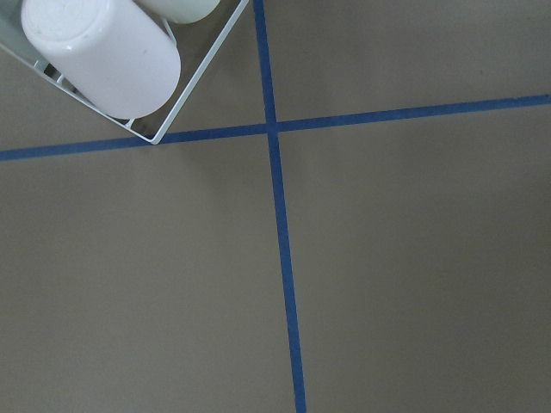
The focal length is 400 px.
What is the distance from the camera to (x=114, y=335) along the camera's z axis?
0.377m

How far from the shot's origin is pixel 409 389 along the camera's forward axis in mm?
373

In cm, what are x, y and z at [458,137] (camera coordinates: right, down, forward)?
(17.4, -6.8, 38.1)

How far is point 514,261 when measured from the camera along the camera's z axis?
0.375 metres

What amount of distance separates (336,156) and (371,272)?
0.115 metres

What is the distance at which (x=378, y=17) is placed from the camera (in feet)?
1.267

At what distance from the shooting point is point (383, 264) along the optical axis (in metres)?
0.377

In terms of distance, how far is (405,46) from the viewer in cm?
38.5

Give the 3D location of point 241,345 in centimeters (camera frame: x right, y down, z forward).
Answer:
(-3.2, 12.8, 37.5)

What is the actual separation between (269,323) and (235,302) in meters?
0.037

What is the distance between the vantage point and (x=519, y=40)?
0.384 metres

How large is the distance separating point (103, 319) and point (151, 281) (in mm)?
58

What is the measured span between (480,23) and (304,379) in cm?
38.0

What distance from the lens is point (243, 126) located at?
38.3 centimetres

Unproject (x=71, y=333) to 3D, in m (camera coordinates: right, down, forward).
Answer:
(-0.193, 0.118, 0.377)

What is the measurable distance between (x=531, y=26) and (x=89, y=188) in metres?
0.453

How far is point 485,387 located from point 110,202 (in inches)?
15.49

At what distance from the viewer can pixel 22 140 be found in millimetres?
384
